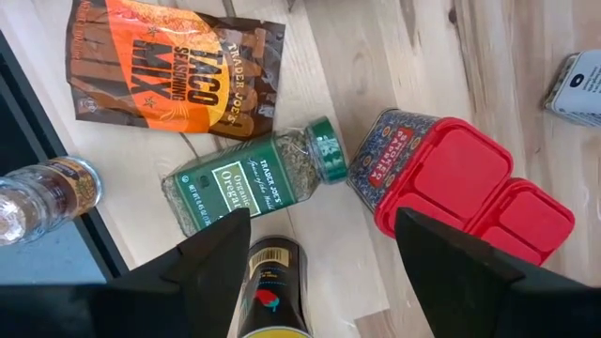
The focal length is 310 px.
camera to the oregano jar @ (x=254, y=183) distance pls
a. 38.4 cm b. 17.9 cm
b
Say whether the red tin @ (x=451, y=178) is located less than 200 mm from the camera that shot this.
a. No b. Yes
b
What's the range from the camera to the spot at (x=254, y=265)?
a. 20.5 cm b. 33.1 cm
a
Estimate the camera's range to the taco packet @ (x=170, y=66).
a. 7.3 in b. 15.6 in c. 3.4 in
a
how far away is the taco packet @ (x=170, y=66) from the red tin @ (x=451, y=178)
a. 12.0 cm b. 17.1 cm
b
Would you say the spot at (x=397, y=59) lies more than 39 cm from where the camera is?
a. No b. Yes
a
